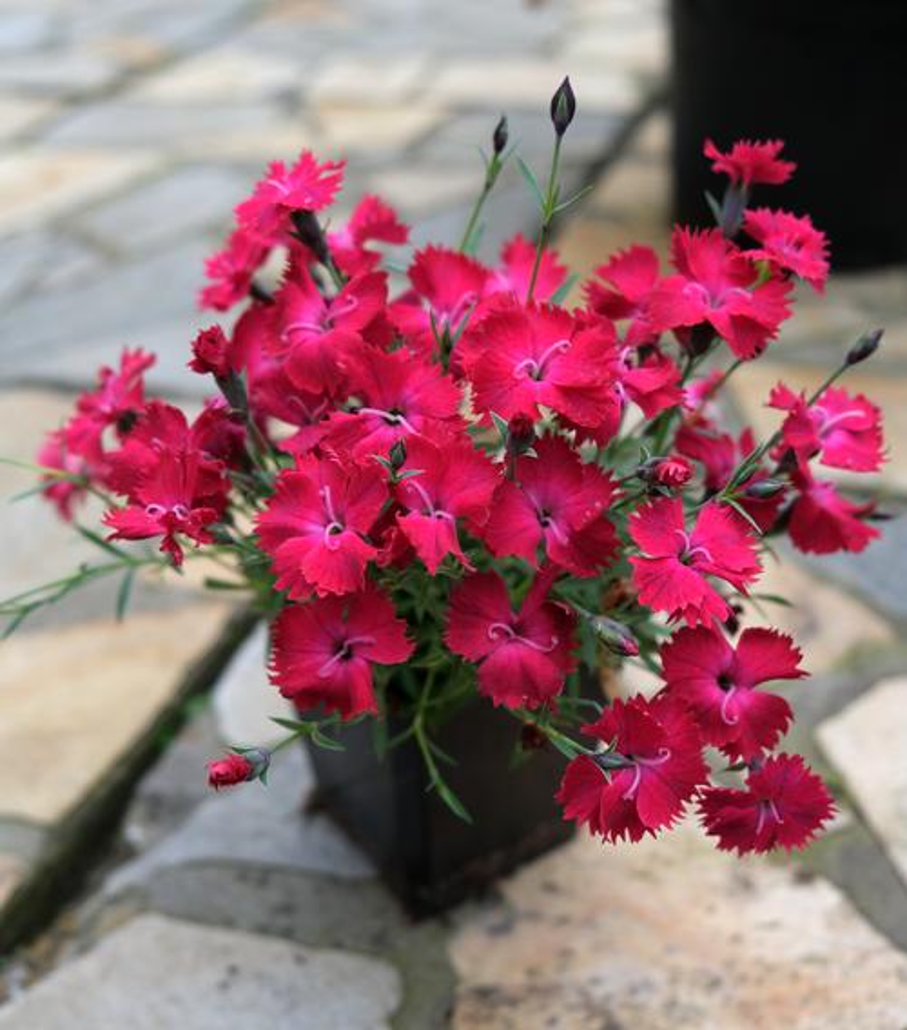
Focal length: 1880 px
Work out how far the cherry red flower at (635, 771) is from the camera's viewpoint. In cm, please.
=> 53.4 centimeters
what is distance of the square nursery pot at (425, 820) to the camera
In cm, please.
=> 67.6 centimeters
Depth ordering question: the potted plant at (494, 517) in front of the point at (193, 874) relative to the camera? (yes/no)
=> Yes
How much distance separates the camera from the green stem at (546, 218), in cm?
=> 55.0 centimeters
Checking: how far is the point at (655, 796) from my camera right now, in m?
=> 0.531 meters
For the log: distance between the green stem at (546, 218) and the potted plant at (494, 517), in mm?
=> 90 millimeters
